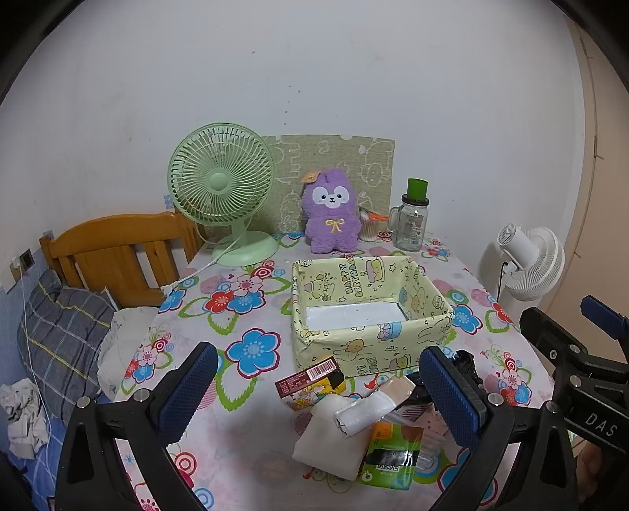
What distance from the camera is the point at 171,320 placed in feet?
1.266

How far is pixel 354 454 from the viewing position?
0.193m

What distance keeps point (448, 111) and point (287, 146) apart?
0.494m

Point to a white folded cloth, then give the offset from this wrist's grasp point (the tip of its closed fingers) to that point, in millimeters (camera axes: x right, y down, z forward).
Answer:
(330, 436), offset (14, 134, 80)

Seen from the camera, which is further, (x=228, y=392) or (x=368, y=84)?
(x=368, y=84)

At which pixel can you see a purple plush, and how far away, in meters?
(332, 210), 0.565 meters

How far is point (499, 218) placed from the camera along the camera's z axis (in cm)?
71.4

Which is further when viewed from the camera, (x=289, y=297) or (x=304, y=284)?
(x=289, y=297)

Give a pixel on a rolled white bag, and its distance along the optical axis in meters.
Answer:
[367, 411], 0.216 meters

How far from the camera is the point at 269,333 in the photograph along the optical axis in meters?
0.371

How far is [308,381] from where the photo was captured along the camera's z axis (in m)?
0.239

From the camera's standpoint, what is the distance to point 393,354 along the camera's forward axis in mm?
275

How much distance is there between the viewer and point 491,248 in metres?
0.781

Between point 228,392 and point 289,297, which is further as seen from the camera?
point 289,297

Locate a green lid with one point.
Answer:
(416, 190)

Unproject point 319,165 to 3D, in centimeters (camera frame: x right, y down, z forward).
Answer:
(0.6, -29.7, 61.1)

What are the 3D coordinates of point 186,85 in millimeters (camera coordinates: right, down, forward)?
(-359, -518, 436)

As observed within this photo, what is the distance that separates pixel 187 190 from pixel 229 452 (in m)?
0.443

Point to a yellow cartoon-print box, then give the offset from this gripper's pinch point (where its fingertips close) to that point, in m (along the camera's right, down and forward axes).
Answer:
(369, 310), offset (0.090, 0.026, 0.275)

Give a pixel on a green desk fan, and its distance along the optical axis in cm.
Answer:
(221, 188), 40.5 cm

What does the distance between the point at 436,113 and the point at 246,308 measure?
2.372 feet

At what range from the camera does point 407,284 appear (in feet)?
1.242

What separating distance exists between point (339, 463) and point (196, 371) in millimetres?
197
